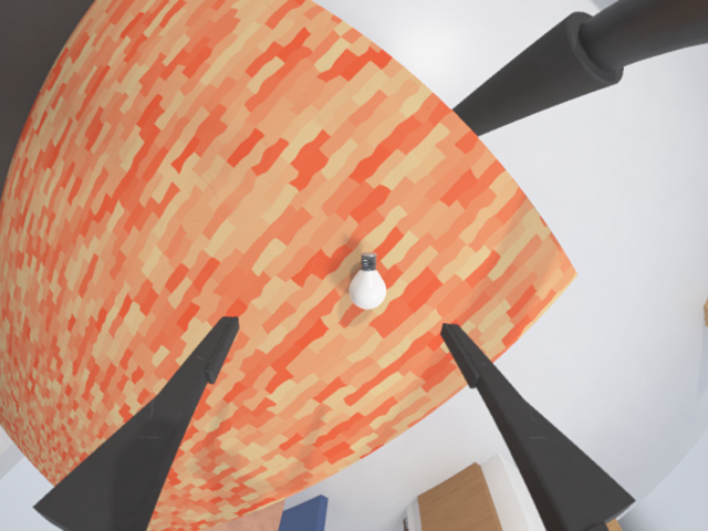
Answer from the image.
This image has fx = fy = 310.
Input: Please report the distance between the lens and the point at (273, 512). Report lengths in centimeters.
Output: ~108.9 cm
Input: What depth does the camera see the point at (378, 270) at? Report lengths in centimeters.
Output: ~27.7 cm
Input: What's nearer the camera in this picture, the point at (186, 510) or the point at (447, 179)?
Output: the point at (447, 179)
